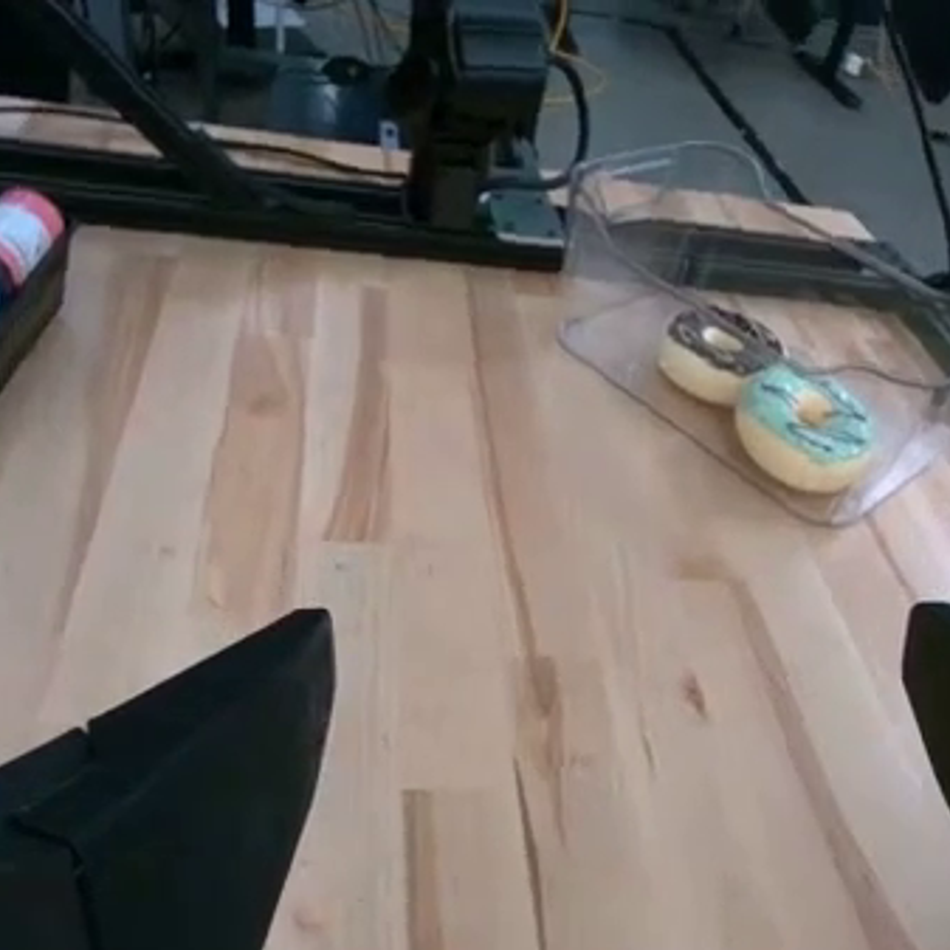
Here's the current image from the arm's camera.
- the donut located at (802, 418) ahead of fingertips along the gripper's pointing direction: 41.0cm
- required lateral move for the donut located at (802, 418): right
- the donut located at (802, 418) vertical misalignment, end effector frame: 8.3cm down
